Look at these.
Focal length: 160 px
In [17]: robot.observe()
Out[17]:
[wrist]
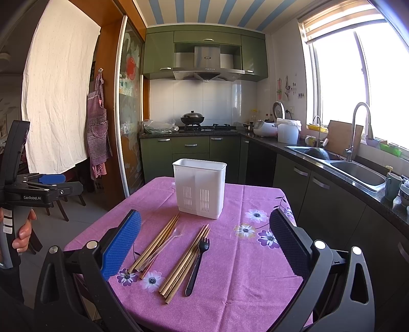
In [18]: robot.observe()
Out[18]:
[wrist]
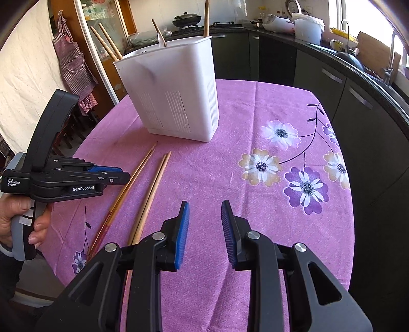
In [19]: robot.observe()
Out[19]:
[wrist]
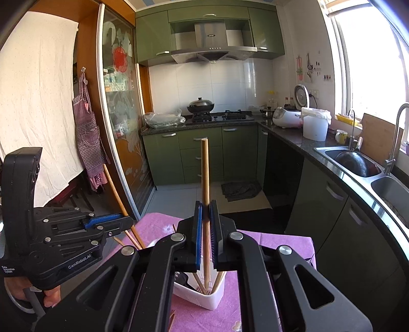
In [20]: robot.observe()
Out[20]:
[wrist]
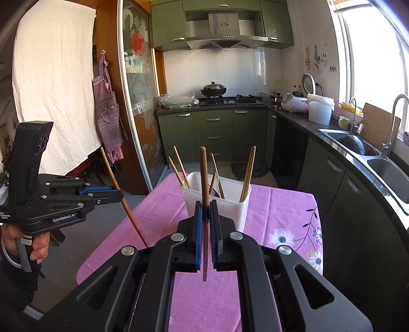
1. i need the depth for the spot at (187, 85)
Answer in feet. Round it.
7 feet
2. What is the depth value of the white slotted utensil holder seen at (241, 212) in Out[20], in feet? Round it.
1 foot
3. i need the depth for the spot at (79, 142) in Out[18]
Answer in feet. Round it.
6 feet
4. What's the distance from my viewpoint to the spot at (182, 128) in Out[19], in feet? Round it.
5 feet
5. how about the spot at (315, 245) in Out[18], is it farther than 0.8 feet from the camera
No
